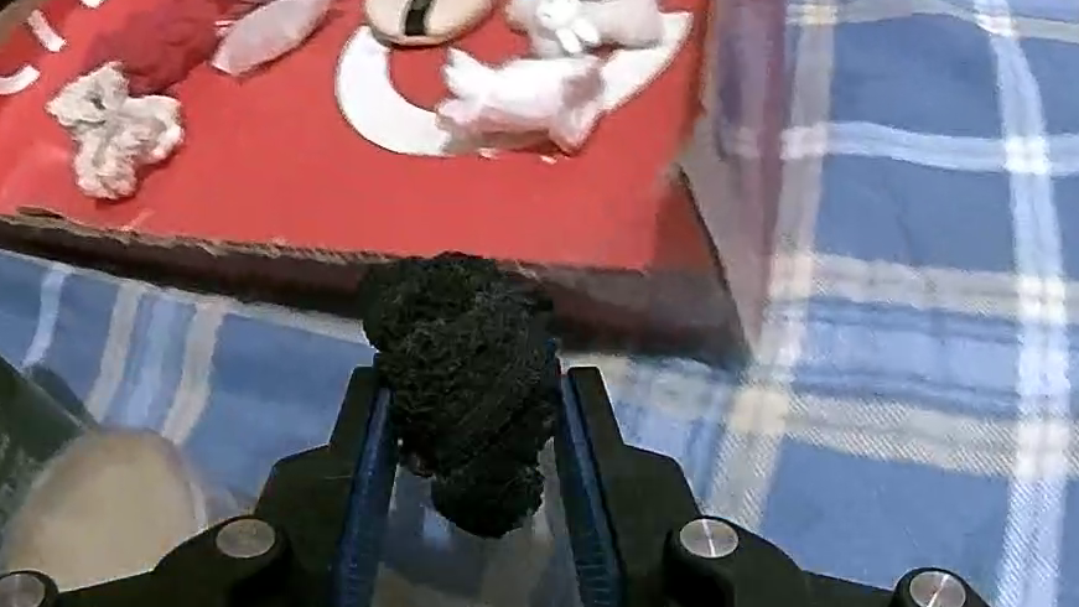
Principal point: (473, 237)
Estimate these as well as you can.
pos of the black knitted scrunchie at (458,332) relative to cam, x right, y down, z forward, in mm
(-1, 19, 107)
